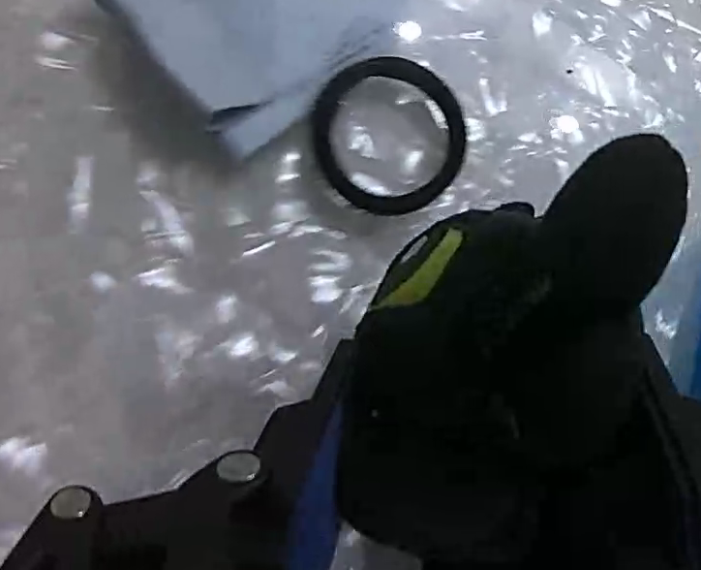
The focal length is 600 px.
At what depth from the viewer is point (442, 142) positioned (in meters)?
0.161

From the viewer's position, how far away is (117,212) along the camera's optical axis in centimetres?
13.8

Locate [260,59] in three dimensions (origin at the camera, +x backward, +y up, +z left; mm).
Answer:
(-147, 57, 25)

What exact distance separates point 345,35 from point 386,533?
0.129 meters

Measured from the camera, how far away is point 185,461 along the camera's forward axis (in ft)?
0.437

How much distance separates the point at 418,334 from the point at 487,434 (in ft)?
0.065

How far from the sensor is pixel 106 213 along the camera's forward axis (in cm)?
13.7

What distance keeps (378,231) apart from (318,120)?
3.3 cm

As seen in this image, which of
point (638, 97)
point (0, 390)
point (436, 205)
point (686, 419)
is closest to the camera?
point (686, 419)

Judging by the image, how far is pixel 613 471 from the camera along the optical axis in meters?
0.090

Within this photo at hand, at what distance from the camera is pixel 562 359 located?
0.088 meters

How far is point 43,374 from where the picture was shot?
0.128m

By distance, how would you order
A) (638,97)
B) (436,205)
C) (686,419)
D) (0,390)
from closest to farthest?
(686,419) < (0,390) < (436,205) < (638,97)

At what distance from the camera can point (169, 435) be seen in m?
0.133

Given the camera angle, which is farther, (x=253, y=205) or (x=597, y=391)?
(x=253, y=205)

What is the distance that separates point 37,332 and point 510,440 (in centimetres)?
10.9

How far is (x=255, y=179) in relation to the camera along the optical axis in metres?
0.147

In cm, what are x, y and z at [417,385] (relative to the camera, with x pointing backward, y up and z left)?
(-9.6, -1.6, -1.1)

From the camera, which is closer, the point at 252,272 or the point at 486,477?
the point at 486,477

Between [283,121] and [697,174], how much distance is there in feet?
0.478

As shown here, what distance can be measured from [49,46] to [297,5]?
0.236ft

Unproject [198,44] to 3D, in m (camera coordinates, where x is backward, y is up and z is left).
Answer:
(-0.139, 0.059, 0.041)

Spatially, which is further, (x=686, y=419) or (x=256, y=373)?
(x=256, y=373)
